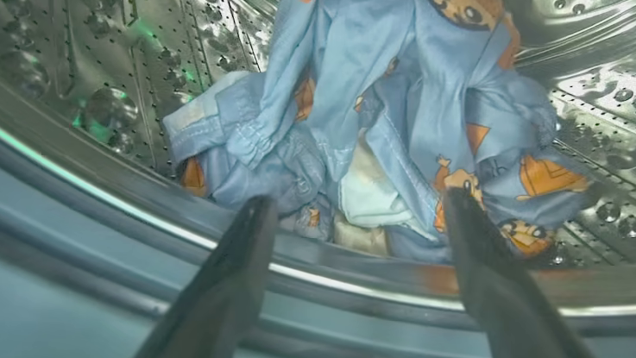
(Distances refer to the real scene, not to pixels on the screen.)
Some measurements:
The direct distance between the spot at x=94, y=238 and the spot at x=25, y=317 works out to 3 centimetres.
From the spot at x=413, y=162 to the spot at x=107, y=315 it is 12 centimetres.
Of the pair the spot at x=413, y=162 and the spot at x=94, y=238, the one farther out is the spot at x=413, y=162.
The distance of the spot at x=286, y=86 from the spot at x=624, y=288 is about 15 centimetres.
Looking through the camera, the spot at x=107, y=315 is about 14 centimetres away.
